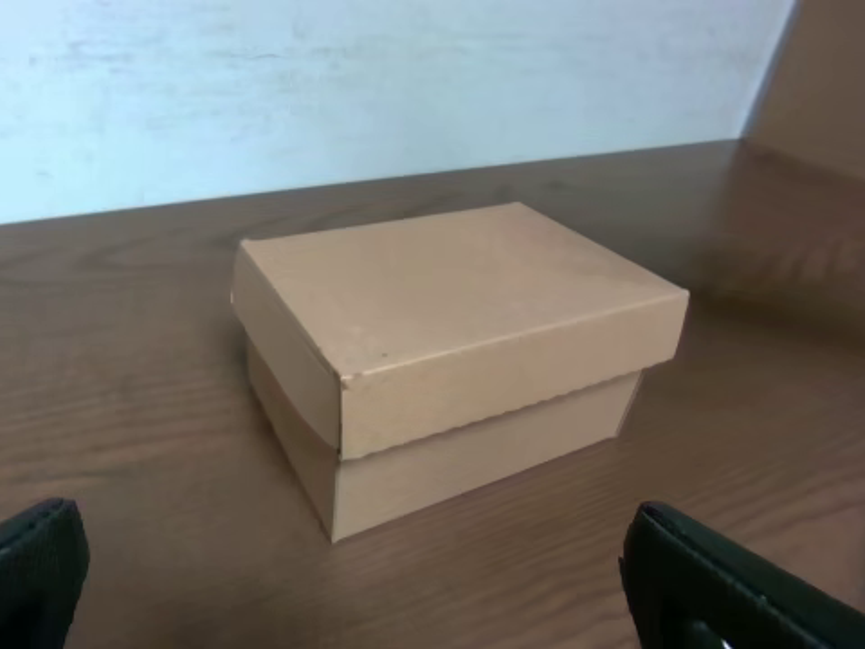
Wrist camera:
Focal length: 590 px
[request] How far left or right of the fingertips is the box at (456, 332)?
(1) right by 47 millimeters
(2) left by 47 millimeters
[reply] 1
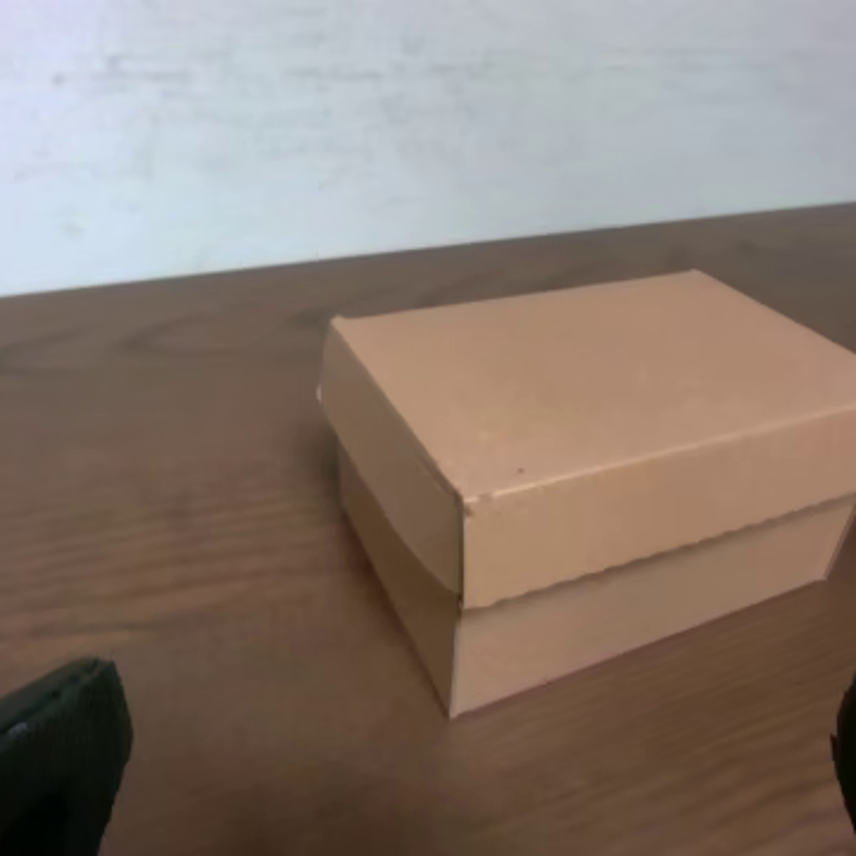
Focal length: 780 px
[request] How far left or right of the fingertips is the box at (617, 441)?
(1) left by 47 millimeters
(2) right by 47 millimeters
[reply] 2
